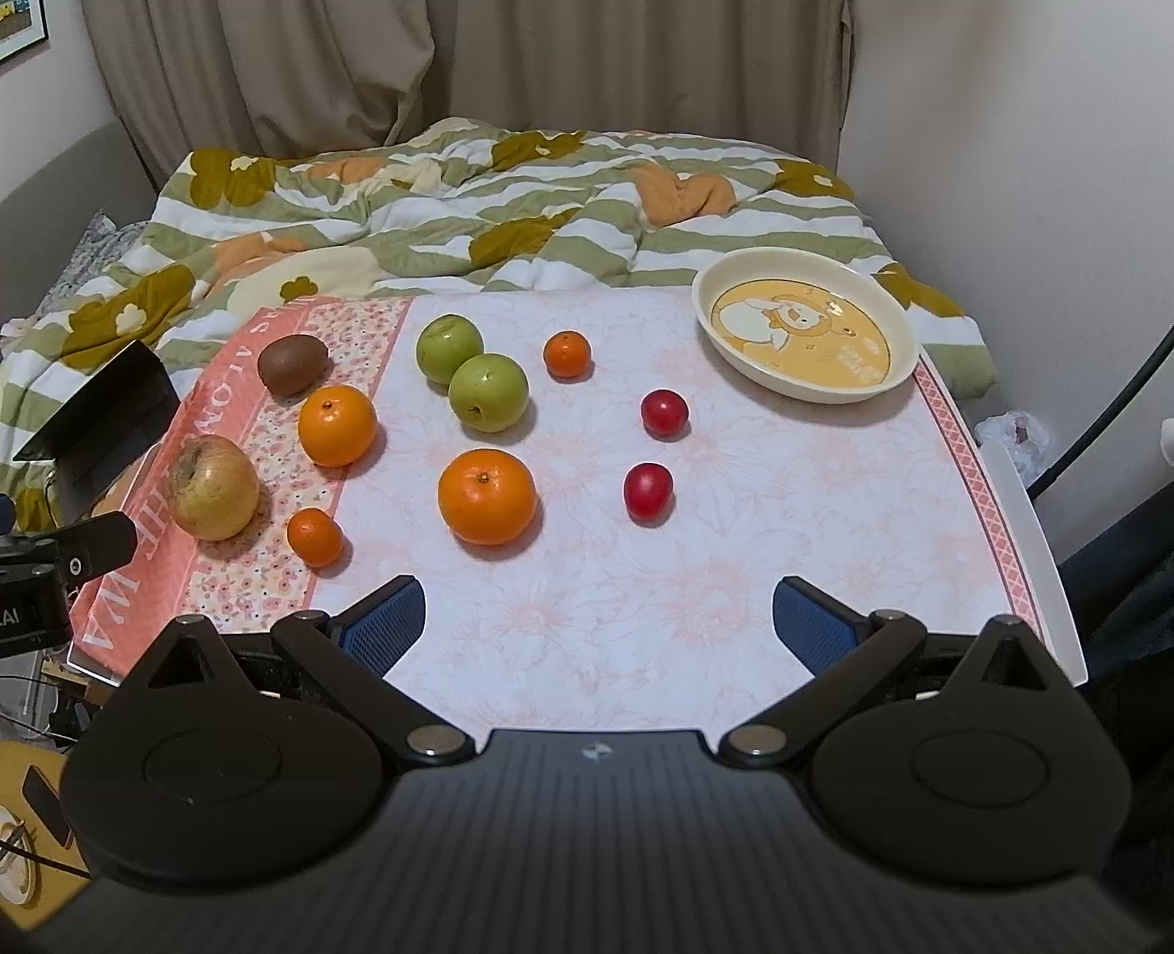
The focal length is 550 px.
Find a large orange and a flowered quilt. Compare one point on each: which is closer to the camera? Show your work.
Large orange: pixel (486, 494), depth ≈ 30.0 cm
Flowered quilt: pixel (470, 207), depth ≈ 98.9 cm
Compare the depths: 30.0 < 98.9
Answer: large orange
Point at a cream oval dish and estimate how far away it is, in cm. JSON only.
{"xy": [800, 323], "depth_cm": 44.8}
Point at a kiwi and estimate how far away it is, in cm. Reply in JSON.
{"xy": [291, 362], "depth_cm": 39.1}
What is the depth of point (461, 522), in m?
0.301
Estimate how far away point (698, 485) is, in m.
0.349
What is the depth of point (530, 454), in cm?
36.8
